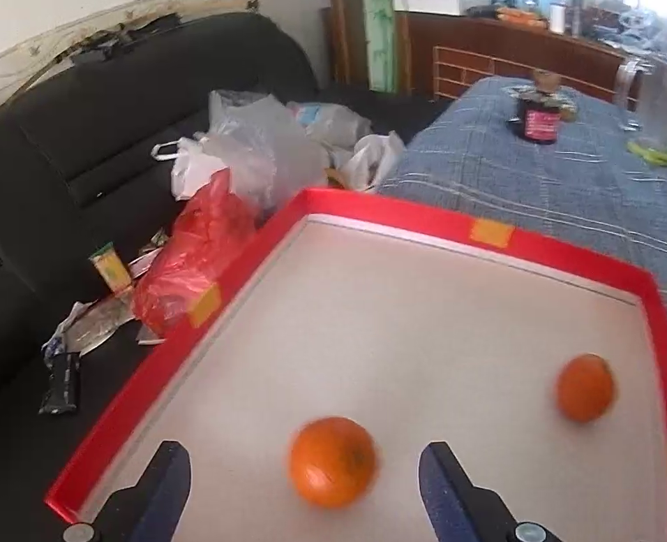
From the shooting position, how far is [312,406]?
193 millimetres

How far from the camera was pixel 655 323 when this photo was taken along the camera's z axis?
0.220m

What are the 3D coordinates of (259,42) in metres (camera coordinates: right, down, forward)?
(-0.203, -0.682, 1.132)

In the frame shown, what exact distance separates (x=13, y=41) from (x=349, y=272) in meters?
1.108

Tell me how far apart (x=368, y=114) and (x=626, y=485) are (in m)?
1.178

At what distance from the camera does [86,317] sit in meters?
0.746

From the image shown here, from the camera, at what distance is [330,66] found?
1613mm

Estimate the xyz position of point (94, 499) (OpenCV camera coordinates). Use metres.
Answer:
(-0.101, 0.093, 0.142)

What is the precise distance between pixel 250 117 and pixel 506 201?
51.4 cm

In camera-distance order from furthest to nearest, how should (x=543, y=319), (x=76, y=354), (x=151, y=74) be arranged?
(x=151, y=74)
(x=76, y=354)
(x=543, y=319)

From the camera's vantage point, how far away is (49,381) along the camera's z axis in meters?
0.636

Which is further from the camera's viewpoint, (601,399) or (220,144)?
(220,144)

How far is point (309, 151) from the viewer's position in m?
0.816

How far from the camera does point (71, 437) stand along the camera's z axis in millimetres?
560

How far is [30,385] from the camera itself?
647mm

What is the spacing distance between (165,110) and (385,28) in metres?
0.871

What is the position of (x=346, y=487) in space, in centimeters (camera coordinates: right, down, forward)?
(0.5, 7.4, 13.6)

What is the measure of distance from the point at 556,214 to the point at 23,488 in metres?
0.800

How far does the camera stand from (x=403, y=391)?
0.200m

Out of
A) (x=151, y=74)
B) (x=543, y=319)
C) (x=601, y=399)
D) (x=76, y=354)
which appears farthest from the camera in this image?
(x=151, y=74)

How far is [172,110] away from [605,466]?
1068 millimetres

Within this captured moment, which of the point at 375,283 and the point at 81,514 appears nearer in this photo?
the point at 81,514

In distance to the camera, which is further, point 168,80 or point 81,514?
point 168,80
